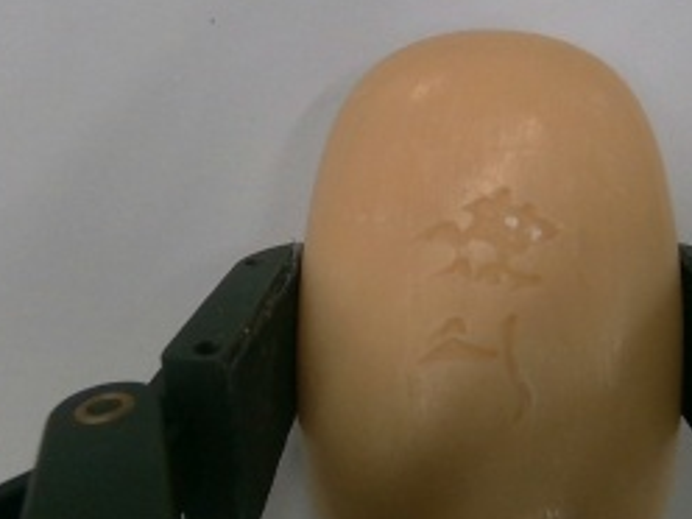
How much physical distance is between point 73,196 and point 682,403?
0.372 ft

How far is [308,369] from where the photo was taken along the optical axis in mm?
85

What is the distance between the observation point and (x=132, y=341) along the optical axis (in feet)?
0.381

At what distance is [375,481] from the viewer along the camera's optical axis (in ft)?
0.251

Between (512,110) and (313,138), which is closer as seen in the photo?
(512,110)

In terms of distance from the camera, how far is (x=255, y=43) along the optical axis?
0.400 ft

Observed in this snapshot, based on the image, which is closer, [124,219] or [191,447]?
[191,447]

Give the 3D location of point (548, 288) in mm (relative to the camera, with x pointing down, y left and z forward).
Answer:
(4, -25, 73)

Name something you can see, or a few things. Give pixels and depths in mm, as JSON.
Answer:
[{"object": "soap", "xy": [492, 308], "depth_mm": 74}]

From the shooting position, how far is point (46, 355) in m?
0.119

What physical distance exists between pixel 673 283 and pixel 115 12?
0.117 m

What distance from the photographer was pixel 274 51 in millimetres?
121

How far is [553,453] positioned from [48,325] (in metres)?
0.094

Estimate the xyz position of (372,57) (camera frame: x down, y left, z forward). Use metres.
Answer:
(-0.039, -0.005, 0.117)

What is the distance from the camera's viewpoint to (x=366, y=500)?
0.078 meters

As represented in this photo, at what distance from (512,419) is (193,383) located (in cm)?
3.7

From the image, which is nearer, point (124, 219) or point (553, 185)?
point (553, 185)

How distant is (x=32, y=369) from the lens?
119 mm
